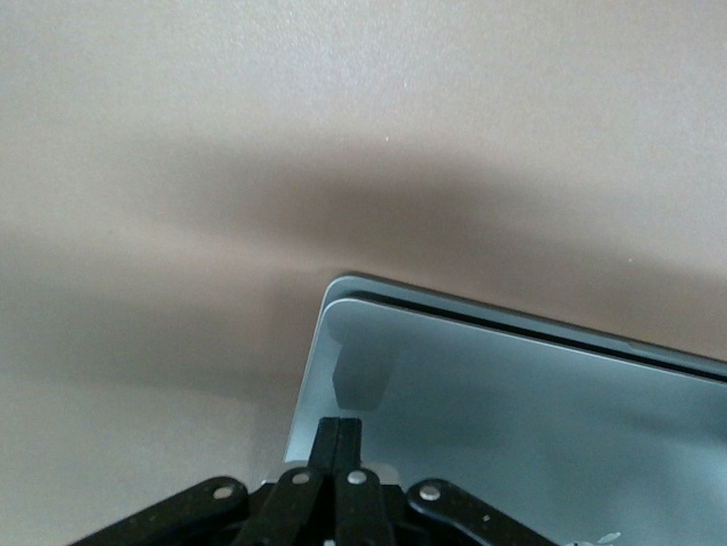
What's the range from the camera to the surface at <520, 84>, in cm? 14.7 centimeters
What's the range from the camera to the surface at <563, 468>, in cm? 20.1 centimeters
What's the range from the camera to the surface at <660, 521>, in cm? 21.6 centimeters
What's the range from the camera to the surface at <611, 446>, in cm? 19.7 centimeters
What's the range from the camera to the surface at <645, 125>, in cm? 15.3 centimeters
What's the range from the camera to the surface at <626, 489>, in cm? 20.7 centimeters
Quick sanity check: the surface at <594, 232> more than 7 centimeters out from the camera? yes
